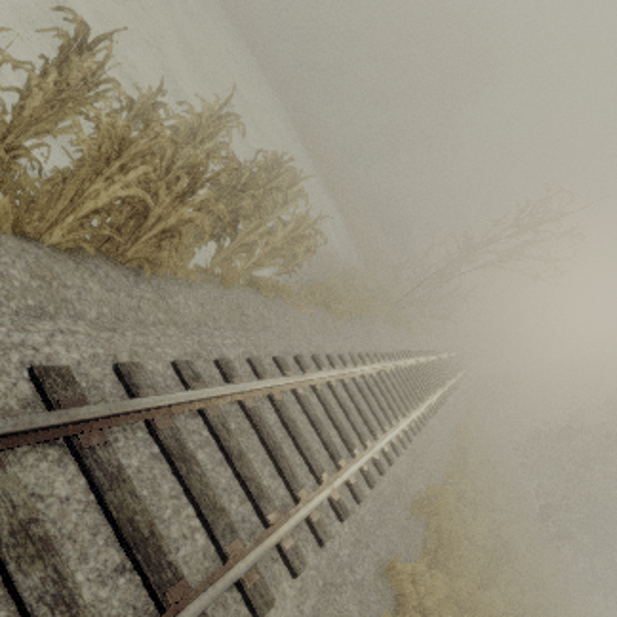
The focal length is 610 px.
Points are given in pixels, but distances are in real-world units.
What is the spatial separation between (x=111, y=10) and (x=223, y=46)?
17.8 meters

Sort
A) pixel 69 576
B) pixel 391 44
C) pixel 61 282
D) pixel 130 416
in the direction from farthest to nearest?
pixel 391 44
pixel 61 282
pixel 130 416
pixel 69 576

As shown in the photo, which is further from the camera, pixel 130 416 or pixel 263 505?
pixel 263 505

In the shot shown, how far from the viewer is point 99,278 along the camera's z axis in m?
6.34

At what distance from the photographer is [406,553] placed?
9.71 m

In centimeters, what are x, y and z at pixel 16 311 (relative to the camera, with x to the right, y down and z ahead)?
(-227, 6, 488)

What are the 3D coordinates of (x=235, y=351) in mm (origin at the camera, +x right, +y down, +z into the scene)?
(-936, 611, 7931)

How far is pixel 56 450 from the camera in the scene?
4056 mm

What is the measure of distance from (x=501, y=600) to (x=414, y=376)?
881cm

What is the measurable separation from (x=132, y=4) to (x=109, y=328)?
16451 mm

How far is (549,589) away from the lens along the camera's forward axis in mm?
23039

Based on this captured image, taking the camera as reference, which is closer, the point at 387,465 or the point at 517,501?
the point at 387,465

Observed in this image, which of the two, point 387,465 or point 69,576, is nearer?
point 69,576

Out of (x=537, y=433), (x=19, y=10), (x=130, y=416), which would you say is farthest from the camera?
(x=537, y=433)

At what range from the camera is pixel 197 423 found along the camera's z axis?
593 centimetres

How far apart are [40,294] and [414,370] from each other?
18087 millimetres

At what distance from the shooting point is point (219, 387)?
6.29m

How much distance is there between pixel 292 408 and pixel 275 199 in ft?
21.1

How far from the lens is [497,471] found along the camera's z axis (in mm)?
30481
